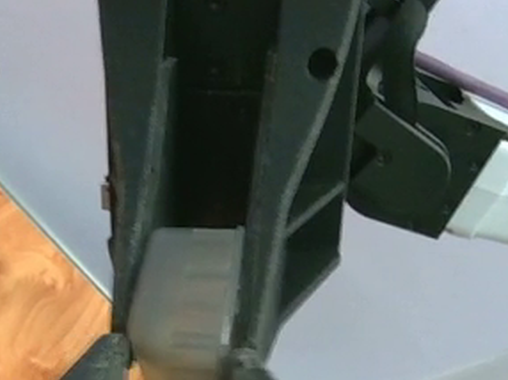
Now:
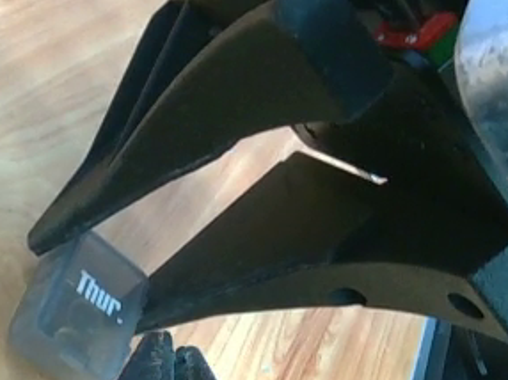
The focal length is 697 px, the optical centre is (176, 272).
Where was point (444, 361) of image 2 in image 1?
out of view
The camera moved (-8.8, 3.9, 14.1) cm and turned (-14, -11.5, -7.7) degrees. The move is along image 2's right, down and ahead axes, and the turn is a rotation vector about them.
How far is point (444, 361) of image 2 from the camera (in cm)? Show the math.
In image 1: out of view, so can't triangulate
Depth by eye ~ 35.5 cm
